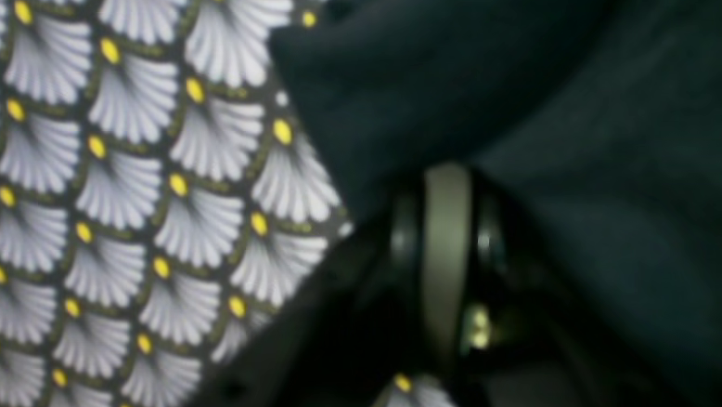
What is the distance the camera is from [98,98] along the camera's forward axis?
0.501 ft

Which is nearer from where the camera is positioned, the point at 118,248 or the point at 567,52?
the point at 567,52

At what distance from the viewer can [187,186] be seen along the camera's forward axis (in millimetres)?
150

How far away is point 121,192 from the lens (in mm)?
158

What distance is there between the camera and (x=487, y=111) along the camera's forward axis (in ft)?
0.36

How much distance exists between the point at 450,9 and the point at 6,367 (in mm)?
191

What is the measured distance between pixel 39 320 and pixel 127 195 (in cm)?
6.0

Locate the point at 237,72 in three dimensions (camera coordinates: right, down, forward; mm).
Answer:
(-31, -33, 137)

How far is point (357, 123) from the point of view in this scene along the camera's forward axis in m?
0.12

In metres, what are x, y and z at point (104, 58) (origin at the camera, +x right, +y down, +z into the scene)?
(-0.068, -0.039, 0.149)

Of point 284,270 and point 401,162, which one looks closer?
point 401,162

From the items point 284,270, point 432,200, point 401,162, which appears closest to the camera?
point 432,200

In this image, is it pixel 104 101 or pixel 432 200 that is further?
pixel 104 101

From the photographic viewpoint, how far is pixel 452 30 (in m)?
0.11

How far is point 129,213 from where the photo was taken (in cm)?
15.9

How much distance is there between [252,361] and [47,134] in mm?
125

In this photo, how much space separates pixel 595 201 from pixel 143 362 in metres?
0.15

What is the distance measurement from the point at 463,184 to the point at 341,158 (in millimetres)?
34

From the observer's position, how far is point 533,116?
4.34 inches

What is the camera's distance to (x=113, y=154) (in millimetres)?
155

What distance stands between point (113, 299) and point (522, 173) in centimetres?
13.2

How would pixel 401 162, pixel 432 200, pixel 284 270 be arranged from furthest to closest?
pixel 284 270
pixel 401 162
pixel 432 200

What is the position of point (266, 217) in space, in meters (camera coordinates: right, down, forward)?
(-0.025, 0.004, 0.143)
